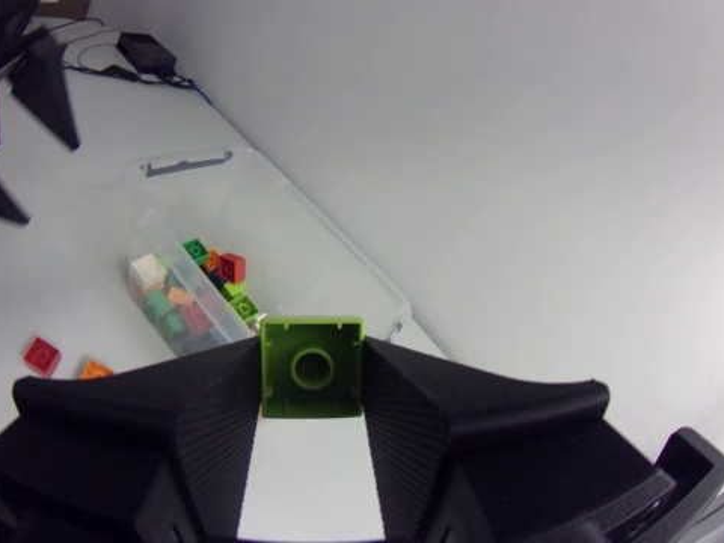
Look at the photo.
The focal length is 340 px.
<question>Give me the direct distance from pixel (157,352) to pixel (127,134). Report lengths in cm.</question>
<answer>approximately 45.9 cm</answer>
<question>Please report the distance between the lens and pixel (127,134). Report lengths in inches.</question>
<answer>approximately 20.2 in</answer>
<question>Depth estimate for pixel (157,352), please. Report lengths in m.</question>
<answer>approximately 0.333 m</answer>
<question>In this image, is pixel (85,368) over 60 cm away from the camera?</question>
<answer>no</answer>
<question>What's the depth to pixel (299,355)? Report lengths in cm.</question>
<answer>approximately 9.4 cm</answer>
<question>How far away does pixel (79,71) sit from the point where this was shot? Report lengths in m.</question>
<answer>approximately 0.529 m</answer>
